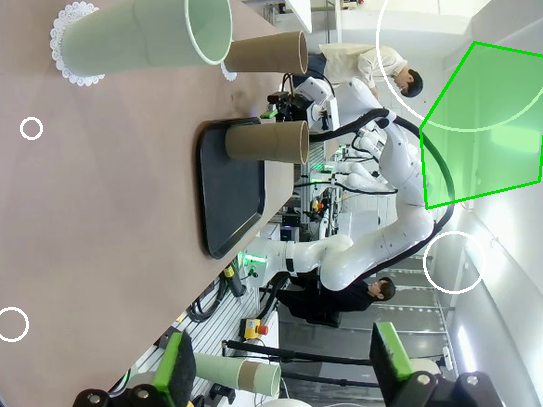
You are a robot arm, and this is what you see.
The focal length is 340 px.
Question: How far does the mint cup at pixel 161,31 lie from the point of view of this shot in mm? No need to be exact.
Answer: Estimated at 224 mm.

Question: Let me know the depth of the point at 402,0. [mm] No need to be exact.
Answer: It's roughly 3907 mm from the lens.

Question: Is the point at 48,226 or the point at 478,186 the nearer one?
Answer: That's the point at 48,226.

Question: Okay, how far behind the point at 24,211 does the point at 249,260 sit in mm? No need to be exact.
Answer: About 926 mm.

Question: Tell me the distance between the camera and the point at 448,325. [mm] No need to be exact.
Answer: Approximately 4031 mm.

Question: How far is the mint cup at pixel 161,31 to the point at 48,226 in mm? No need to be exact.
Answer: Roughly 210 mm in a straight line.

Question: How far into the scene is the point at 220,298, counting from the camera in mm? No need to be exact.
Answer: Roughly 1020 mm from the viewpoint.

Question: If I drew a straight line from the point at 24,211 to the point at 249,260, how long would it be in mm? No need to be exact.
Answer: Estimated: 958 mm.

